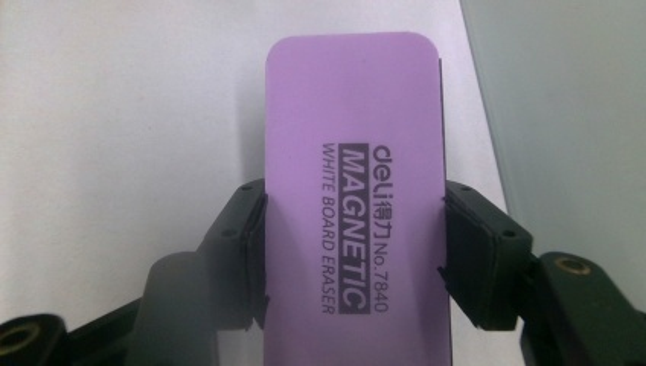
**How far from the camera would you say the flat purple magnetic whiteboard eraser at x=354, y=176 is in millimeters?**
78 mm

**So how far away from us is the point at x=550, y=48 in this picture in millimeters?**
127 mm

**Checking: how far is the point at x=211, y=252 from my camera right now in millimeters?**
65 mm

